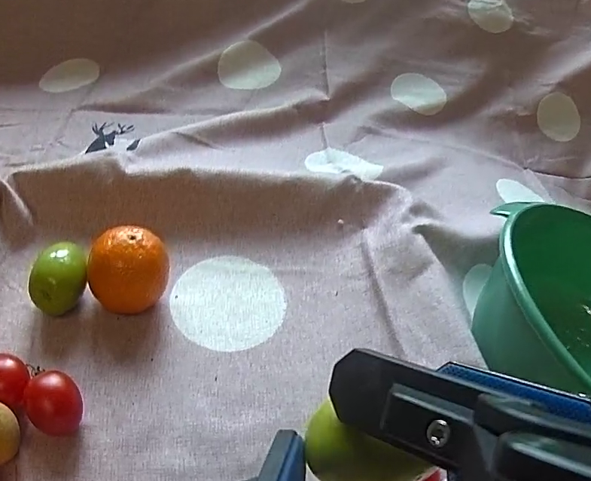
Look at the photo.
depth at the point at (135, 445) - 19 centimetres.
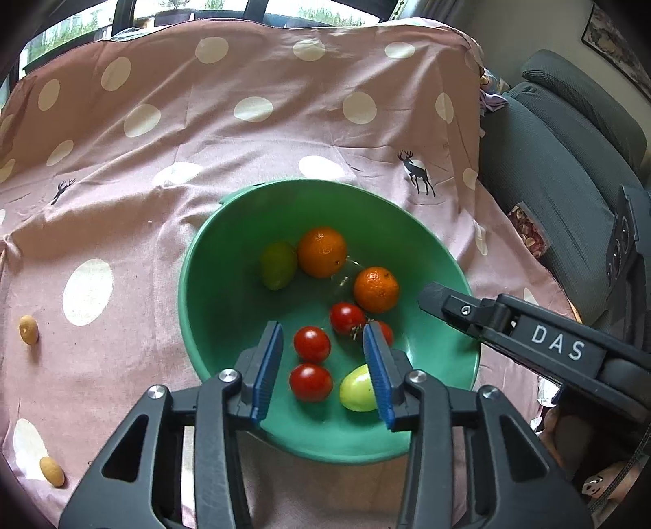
depth at the point at (460, 253) - 32 centimetres.
